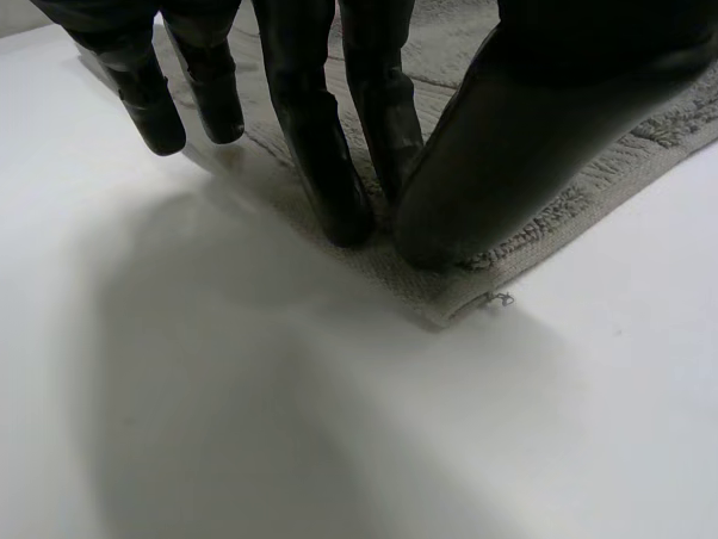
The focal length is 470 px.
farthest of the spot at pixel column 75, row 481 and the spot at pixel column 239, row 220 = the spot at pixel column 239, row 220
the spot at pixel column 317, row 415 z-depth = 9.5 centimeters
the spot at pixel column 162, row 460 depth estimate = 9.4 centimeters
the spot at pixel column 35, row 8–the spot at pixel column 580, row 429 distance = 73.5 centimeters
depth reading for the spot at pixel column 637, row 303 = 10.3 centimeters
less depth (the spot at pixel column 580, row 429 vs the spot at pixel column 35, row 8) = the spot at pixel column 580, row 429
distance the spot at pixel column 162, row 460 to the spot at pixel column 239, row 220 = 8.1 centimeters
